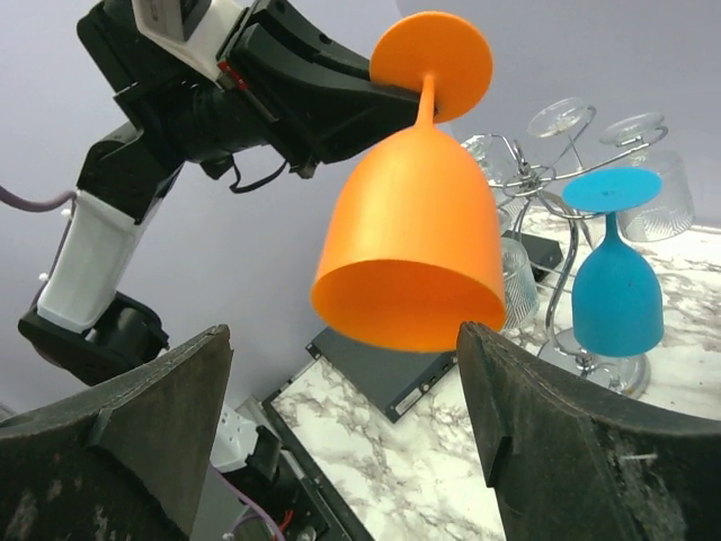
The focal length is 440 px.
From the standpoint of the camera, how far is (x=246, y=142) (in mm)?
321

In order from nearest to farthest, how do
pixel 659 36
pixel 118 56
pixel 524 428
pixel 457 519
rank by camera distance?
pixel 524 428 → pixel 118 56 → pixel 457 519 → pixel 659 36

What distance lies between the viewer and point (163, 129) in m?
0.336

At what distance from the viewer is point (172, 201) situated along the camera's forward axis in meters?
0.779

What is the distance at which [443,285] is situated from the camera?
0.198 meters

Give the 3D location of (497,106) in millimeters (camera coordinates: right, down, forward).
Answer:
(279, -349, 918)

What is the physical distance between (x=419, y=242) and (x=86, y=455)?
11.3cm

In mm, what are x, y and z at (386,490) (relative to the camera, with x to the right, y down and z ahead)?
(33, 315, 638)

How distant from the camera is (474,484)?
1.919ft

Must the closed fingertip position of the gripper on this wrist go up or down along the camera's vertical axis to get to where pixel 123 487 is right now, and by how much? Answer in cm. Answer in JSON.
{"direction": "down", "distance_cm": 2.1}

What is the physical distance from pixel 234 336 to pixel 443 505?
518 mm

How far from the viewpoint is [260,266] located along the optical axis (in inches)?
35.17

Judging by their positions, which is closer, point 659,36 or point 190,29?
point 190,29

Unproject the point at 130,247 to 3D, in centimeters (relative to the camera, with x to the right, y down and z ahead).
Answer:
(-22.0, -2.5, 41.2)

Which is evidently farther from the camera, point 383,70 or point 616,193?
point 616,193

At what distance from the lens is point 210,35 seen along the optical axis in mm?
257

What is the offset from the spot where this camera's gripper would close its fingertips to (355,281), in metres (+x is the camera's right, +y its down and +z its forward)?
(0.002, -0.016, 0.050)

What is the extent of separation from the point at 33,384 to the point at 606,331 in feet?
2.829

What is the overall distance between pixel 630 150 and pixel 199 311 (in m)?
0.743

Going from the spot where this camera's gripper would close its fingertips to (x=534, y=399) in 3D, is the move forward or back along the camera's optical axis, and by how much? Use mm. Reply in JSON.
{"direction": "back", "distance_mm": 62}

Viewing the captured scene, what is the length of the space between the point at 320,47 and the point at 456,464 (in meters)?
0.556

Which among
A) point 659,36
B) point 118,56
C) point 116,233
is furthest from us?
point 659,36

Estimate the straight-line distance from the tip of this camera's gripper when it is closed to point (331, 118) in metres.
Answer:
0.183

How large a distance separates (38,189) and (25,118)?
0.104 m

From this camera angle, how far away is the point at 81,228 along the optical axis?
0.391m

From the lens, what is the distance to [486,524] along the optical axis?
53.9 centimetres

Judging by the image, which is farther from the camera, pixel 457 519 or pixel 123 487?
pixel 457 519
